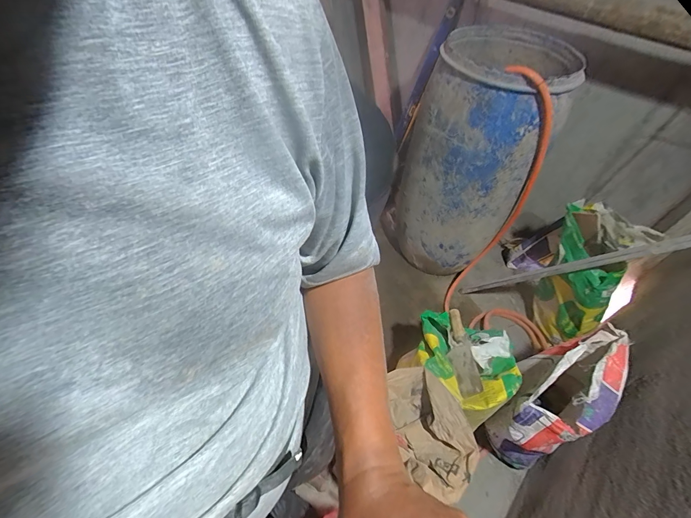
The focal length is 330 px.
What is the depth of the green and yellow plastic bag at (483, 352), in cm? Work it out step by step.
Opposite edges: (419, 360), (516, 361)
Actual size ≈ 29.1 cm
Apparent size = √((516 - 419)² + (361 - 360)²) = 97 px
Depth = focal length · actual size / apparent size = 330 · 29.1 / 97 = 99.0 cm
